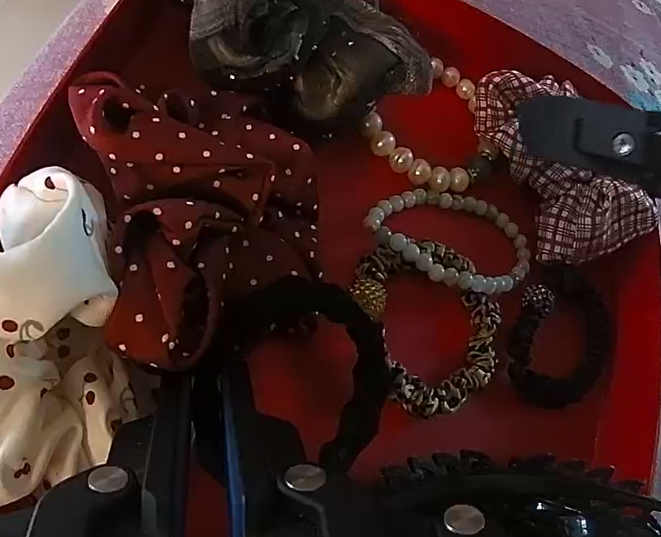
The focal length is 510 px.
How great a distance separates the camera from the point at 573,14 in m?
0.297

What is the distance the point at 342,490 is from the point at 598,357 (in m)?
0.157

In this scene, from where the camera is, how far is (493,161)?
20.2 cm

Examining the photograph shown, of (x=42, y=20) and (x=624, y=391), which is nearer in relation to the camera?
(x=624, y=391)

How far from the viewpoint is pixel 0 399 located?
8.7cm

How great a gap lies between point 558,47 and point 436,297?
7.95 inches

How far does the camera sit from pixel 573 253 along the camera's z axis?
18.8 cm

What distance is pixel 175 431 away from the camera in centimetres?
8.9

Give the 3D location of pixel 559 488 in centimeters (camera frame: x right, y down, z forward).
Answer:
(6.7, 5.9, 12.3)

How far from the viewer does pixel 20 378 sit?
9.0 centimetres

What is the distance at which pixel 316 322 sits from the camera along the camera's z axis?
0.511 feet

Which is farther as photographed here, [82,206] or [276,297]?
[276,297]

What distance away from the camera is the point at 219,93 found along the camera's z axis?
0.145 meters

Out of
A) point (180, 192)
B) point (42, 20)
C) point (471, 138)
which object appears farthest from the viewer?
point (42, 20)

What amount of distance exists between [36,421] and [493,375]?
5.68 inches

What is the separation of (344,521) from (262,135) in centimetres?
10.1

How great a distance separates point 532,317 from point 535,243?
0.034 meters

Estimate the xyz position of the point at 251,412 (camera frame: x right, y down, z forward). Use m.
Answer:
(-0.015, 0.028, 0.097)

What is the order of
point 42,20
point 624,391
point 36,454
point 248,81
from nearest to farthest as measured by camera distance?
point 36,454, point 248,81, point 624,391, point 42,20

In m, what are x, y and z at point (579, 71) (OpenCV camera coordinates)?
(0.123, -0.088, 0.210)

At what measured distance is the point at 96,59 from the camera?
0.462 ft

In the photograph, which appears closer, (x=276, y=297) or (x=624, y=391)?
(x=276, y=297)

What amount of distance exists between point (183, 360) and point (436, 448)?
9.5 cm
